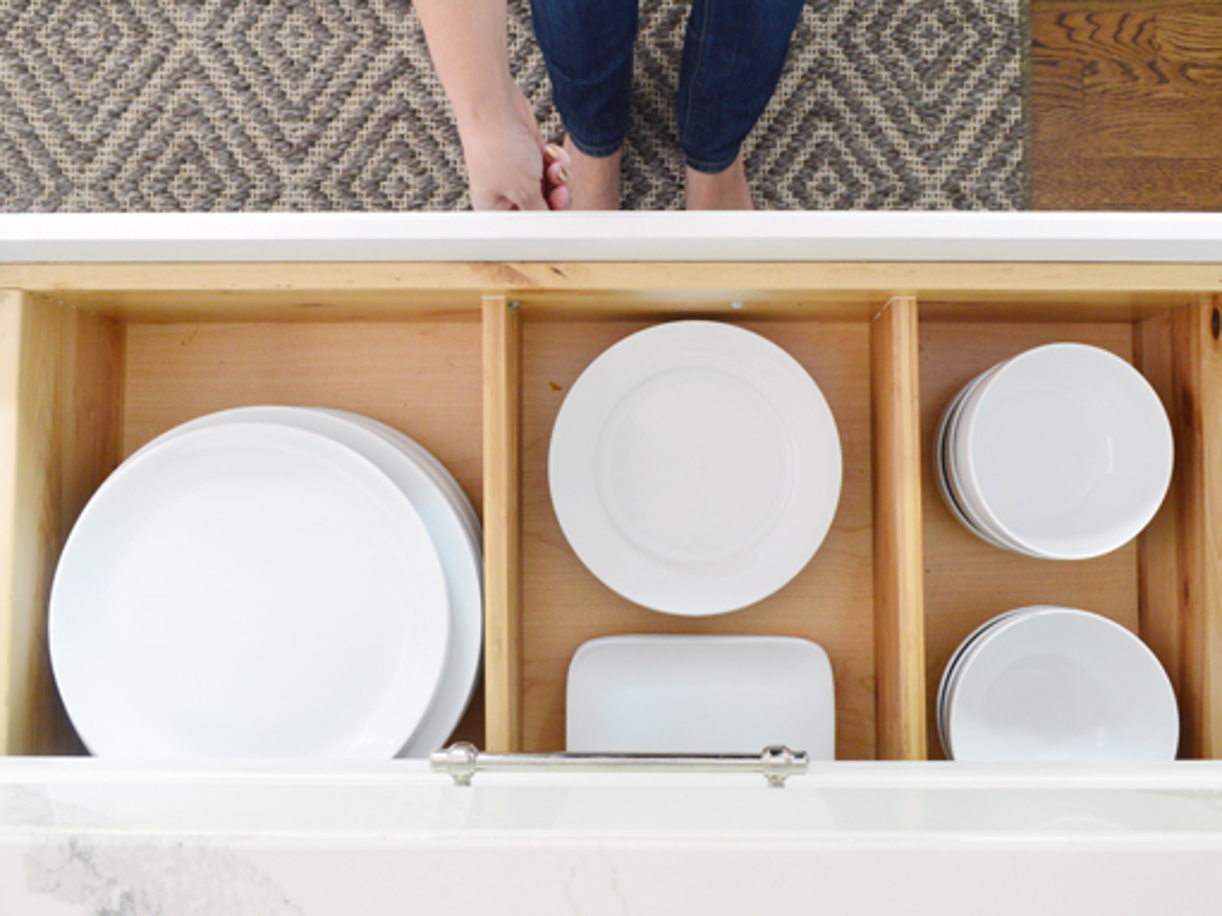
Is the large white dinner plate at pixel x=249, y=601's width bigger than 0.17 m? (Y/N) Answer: Y.
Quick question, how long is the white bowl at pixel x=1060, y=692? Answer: 0.155 m.
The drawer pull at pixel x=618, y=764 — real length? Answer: 0.194 m.
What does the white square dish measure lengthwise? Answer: 0.182 m.
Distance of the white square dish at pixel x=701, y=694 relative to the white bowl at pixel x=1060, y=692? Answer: 0.248 m.
